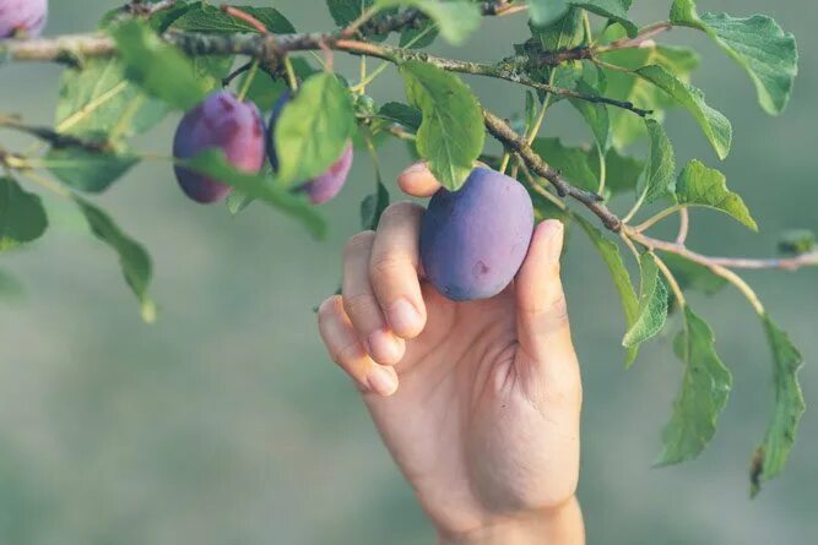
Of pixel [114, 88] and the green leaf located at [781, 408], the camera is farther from the green leaf located at [781, 408].
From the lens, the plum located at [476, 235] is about 62.4 centimeters away.
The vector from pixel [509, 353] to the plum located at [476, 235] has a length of 16.5 centimeters.
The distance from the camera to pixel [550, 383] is 74.9 centimeters.
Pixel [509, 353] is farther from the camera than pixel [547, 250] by 11.1 centimeters.
